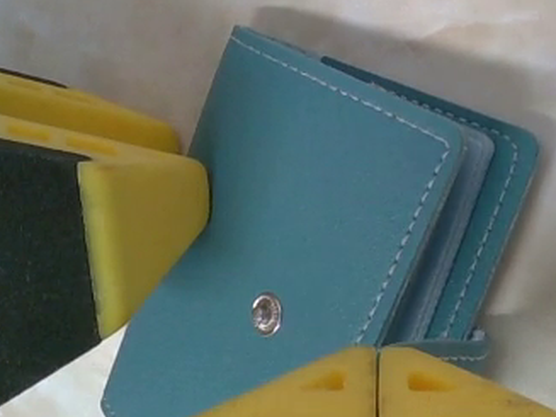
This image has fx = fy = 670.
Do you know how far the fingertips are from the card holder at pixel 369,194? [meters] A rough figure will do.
roughly 0.04m
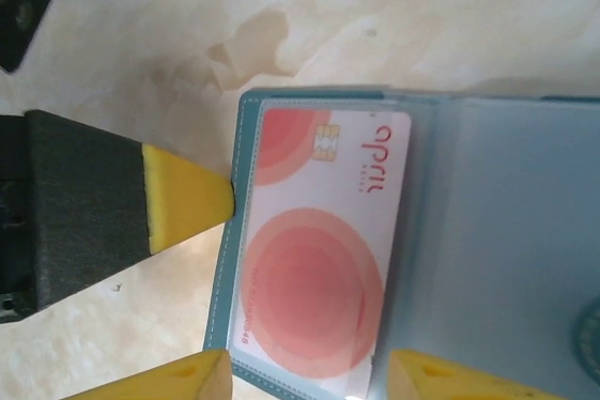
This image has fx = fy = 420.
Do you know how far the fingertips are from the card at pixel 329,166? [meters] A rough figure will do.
roughly 0.06m
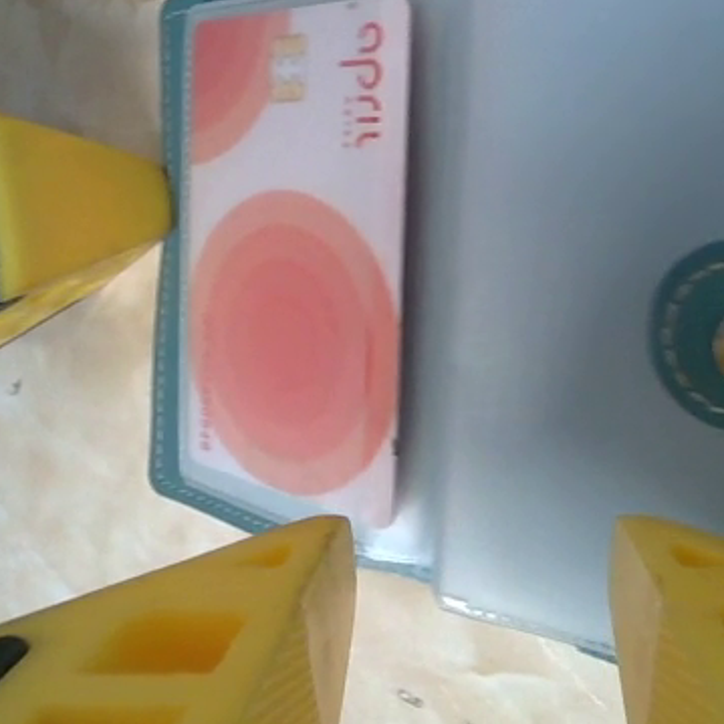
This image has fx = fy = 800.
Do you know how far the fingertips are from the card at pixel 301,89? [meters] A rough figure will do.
roughly 0.08m
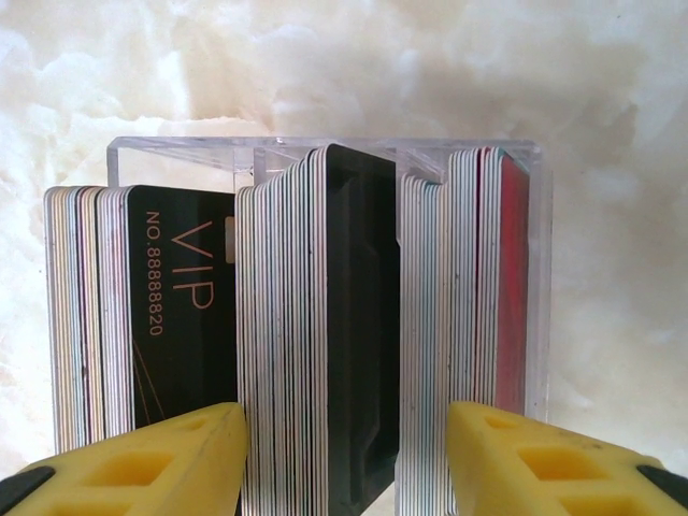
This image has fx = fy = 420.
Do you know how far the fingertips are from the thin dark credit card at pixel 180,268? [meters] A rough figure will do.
roughly 0.05m
